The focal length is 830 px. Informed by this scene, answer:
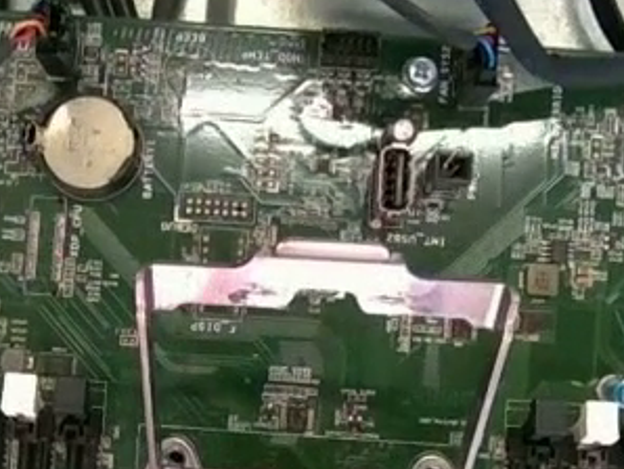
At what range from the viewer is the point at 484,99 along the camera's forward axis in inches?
7.35

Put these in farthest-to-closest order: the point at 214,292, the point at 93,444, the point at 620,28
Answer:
the point at 620,28, the point at 93,444, the point at 214,292

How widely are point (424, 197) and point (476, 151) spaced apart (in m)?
0.02

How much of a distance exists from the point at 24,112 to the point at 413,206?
89mm

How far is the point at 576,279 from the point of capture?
0.609 feet

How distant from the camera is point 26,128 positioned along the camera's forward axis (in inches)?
7.06

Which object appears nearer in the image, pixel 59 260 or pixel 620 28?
pixel 59 260

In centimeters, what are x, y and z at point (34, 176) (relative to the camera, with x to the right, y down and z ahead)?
(-6.1, -1.3, 18.3)

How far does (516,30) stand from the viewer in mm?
164

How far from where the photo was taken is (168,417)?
0.18m

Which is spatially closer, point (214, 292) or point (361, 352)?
point (214, 292)

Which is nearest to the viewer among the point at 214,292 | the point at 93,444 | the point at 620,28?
the point at 214,292

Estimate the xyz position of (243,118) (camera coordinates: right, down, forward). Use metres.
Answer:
(-0.015, -0.025, 0.188)

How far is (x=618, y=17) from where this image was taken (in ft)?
0.66

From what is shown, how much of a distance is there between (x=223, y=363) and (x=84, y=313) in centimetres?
3.2

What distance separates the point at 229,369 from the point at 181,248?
1.13 inches

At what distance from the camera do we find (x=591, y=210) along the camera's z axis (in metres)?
0.19

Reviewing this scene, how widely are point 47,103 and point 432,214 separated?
87 millimetres

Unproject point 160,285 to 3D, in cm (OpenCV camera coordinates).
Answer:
(-2.4, 0.8, 13.2)

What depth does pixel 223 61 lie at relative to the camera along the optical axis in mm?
190

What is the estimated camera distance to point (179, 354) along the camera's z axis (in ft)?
0.58

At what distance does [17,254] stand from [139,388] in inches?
1.57
